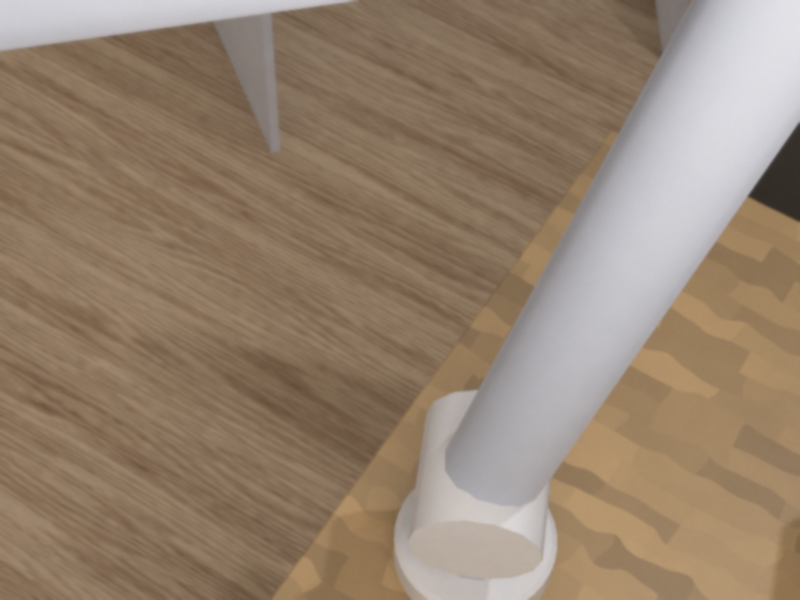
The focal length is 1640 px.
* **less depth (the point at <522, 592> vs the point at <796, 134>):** the point at <522, 592>
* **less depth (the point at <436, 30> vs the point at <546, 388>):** the point at <546, 388>
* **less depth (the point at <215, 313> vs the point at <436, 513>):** the point at <436, 513>
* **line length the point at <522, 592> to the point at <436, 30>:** 5.6 ft
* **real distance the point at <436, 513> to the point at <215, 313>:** 4.5 ft
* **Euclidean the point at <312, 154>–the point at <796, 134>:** 3.6 ft
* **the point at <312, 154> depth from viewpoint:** 8.5 ft
